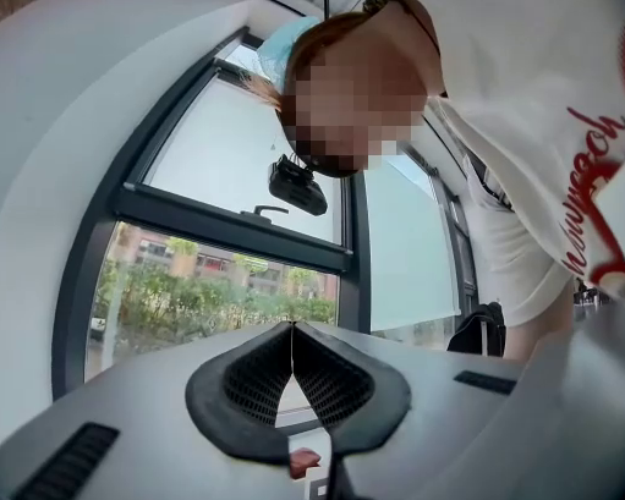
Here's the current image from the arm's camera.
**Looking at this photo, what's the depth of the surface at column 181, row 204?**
43.7 cm

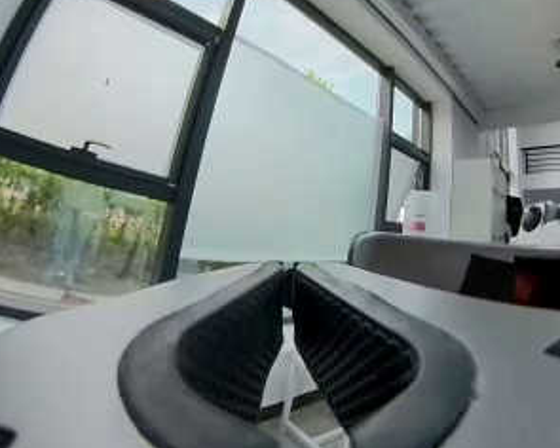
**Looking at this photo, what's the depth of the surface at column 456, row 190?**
274.3 cm

